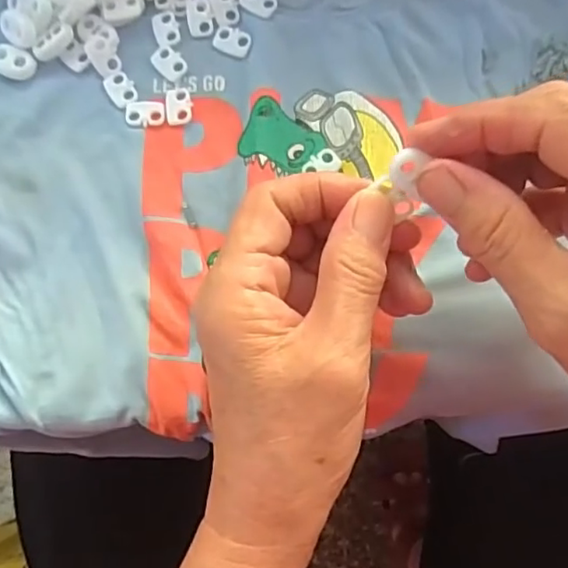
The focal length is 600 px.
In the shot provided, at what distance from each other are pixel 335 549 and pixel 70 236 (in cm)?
60.6

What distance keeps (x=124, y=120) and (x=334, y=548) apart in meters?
0.62

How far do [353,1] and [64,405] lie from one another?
9.32 inches

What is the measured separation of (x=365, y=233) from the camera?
0.21 m

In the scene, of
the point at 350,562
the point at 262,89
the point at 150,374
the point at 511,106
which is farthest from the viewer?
the point at 350,562

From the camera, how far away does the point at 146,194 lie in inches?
10.90

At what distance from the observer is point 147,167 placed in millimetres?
281

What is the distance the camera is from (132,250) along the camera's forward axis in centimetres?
27.0

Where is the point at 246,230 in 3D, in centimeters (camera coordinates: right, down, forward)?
(-1.3, -1.9, 21.0)

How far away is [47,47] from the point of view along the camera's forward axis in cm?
29.4

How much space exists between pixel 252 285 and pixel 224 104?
0.13 metres

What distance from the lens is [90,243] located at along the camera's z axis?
273 millimetres

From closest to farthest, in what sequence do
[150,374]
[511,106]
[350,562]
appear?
1. [511,106]
2. [150,374]
3. [350,562]

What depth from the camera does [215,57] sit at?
29.6cm

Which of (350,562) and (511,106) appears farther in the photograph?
(350,562)

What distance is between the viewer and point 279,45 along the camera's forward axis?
295 millimetres

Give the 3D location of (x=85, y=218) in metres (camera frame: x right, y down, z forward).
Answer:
(-0.091, -0.030, 0.276)

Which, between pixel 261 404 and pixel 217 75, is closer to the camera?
pixel 261 404

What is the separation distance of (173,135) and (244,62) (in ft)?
0.17

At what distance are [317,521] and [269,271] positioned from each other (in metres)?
0.09

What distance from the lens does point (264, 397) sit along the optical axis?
0.19 m

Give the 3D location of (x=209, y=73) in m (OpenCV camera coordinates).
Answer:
(-0.037, -0.103, 0.294)

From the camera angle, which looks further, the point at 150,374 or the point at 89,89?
the point at 89,89
